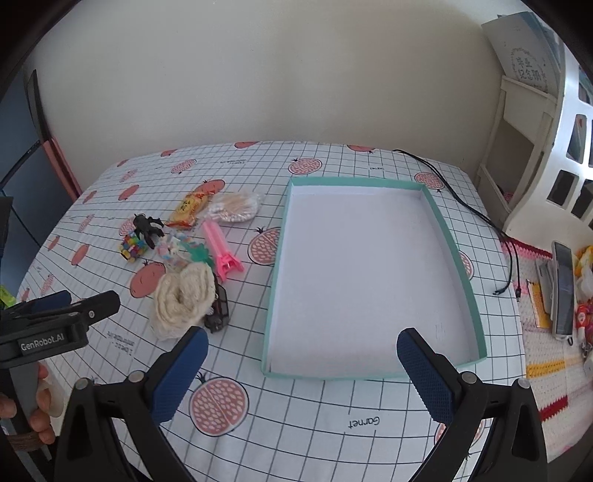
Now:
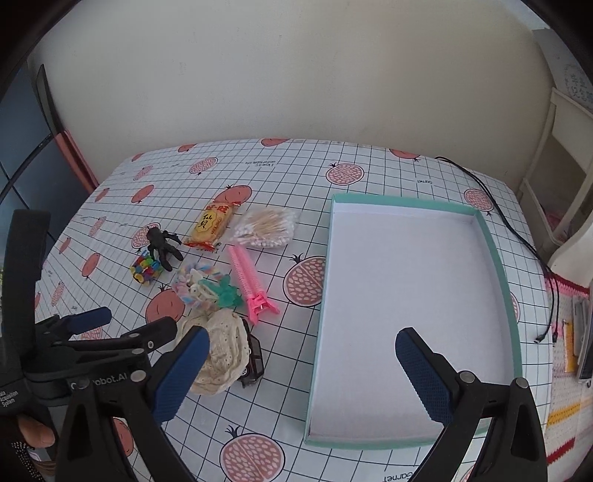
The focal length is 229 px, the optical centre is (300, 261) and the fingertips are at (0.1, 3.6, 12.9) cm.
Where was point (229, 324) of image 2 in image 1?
[200, 268]
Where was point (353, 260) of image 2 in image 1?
[307, 228]
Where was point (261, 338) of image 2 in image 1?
[227, 289]
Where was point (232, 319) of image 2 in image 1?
[203, 265]
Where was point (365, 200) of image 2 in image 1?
[319, 182]
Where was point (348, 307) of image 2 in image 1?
[302, 264]
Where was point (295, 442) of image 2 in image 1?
[257, 383]
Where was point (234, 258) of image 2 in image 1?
[207, 231]
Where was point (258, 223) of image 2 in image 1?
[228, 202]
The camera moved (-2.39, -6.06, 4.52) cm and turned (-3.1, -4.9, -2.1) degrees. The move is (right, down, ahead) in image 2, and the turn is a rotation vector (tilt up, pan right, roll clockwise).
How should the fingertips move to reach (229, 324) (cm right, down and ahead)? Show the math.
Same point in image 1: (200, 268)
Lens distortion: small
Corrected for the turn = (200, 268) rotated by (3.1, 4.9, 2.1) degrees = (223, 252)
Shift in y = 252 - 324 = -72 px
Pixels from centre = 252 - 261 = -9 px
Depth = (focal length * move down - pixels from centre * move ahead) / shift = (229 * (-6.06) - (-9) * 4.52) / (-72) = (-1387.74 - (-40.68)) / (-72) = -1347.06 / (-72) = 18.7 cm
Right of the camera ≈ -6.2 cm
Down from the camera ≈ 5.5 cm
Offset = (right, down, depth) - fingertips = (-6.2, 5.5, 18.7) - (0.1, 3.6, 12.9) = (-6.3, 1.9, 5.8) cm
Is that point where the fingertips would close? no
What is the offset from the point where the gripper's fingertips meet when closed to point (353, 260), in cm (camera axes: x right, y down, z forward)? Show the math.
Same point in image 1: (307, 228)
Lens distortion: small
Corrected for the turn = (307, 228) rotated by (3.1, 4.9, 2.1) degrees = (328, 216)
Shift in y = 216 - 260 = -44 px
Pixels from centre = 216 - 261 = -45 px
Depth = (focal length * move down - pixels from centre * move ahead) / shift = (229 * (-6.06) - (-45) * 4.52) / (-44) = (-1387.74 - (-203.4)) / (-44) = -1184.34 / (-44) = 26.9 cm
Right of the camera ≈ 6.4 cm
Down from the camera ≈ -0.1 cm
Offset = (right, down, depth) - fingertips = (6.4, -0.1, 26.9) - (0.1, 3.6, 12.9) = (6.3, -3.7, 14.0) cm
Is that point where the fingertips would close? no
